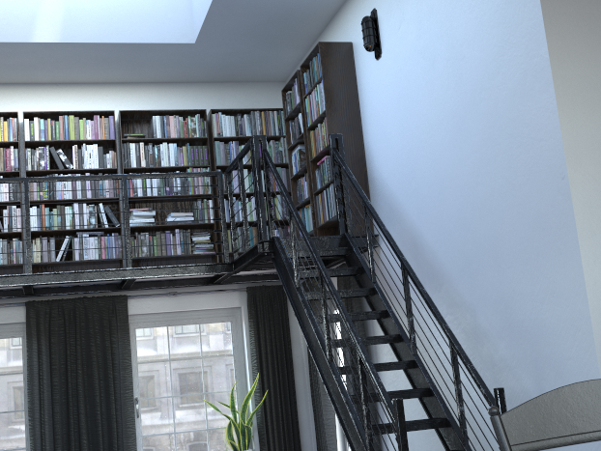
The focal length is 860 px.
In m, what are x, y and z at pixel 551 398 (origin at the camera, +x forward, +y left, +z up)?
(1.52, -0.43, -0.30)

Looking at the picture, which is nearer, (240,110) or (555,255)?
(555,255)

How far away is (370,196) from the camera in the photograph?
269 inches

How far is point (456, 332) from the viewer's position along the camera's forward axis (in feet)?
18.2

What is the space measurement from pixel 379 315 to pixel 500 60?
193 cm

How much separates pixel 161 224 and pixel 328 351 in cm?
349

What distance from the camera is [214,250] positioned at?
27.1 feet

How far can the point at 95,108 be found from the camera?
840cm

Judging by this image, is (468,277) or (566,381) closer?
(566,381)

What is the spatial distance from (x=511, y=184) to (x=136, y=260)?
4300mm

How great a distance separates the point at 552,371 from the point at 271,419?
417 centimetres

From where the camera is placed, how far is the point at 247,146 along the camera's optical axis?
22.3 ft

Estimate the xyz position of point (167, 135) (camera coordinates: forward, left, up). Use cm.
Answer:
(829, 130, 88)

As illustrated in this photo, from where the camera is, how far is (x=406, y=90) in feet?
20.0

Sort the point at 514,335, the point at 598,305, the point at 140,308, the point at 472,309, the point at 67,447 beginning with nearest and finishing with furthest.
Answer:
1. the point at 598,305
2. the point at 514,335
3. the point at 472,309
4. the point at 67,447
5. the point at 140,308

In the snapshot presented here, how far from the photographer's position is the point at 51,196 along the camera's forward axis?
25.8ft

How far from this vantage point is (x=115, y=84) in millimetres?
8504

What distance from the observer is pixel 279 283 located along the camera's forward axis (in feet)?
28.2

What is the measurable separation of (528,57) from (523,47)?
0.07 metres

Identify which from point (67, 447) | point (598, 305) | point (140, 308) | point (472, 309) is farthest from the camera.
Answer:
point (140, 308)

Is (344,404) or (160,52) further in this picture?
(160,52)

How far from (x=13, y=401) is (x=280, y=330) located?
2.60 meters

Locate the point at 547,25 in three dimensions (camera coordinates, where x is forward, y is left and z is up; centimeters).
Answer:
(445, -126, 103)
